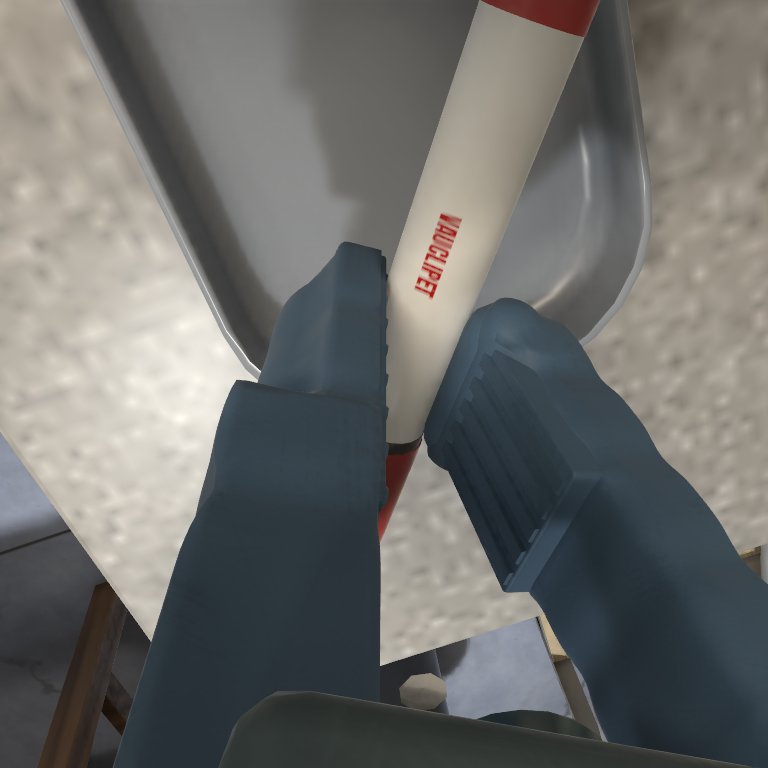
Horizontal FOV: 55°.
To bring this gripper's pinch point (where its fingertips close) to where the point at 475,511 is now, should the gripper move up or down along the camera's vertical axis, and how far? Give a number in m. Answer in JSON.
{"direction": "down", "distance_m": 0.035}

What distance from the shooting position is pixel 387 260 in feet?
0.653

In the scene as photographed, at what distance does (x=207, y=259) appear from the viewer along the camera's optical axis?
0.179m

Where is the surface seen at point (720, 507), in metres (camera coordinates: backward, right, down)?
(-0.261, 0.120, 0.044)

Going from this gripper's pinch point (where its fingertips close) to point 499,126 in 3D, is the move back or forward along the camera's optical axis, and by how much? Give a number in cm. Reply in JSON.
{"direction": "back", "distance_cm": 3.8}

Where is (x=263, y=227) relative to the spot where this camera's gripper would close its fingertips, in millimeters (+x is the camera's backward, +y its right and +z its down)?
(-41, -28, -28)

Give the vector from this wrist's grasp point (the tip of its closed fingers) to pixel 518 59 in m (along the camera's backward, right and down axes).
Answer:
(0.043, 0.023, -0.035)

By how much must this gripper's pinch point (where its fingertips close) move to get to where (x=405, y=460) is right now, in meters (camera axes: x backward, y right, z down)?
(0.001, 0.007, 0.028)

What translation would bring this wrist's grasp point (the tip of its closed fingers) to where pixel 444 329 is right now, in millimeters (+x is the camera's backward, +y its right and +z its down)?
(19, 14, 3)

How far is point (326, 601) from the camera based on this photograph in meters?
0.069

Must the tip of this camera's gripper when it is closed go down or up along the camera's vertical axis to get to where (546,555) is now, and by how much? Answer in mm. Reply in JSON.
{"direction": "down", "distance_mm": 40}

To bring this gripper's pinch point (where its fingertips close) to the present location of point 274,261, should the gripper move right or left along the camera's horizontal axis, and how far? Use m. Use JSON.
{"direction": "left", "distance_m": 0.026}

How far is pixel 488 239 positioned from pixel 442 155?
0.016m

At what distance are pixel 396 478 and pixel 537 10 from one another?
8.9 centimetres

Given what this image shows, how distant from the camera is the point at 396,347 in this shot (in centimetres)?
13.4

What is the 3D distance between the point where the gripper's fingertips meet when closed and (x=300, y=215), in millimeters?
54

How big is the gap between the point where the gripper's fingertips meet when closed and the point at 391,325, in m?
0.018

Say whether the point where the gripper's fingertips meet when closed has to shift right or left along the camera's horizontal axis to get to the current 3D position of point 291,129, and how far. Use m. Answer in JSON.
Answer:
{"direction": "left", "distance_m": 0.020}

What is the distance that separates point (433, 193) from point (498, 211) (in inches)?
0.44

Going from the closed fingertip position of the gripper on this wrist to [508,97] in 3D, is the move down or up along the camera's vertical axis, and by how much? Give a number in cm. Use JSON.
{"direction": "up", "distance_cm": 3.0}
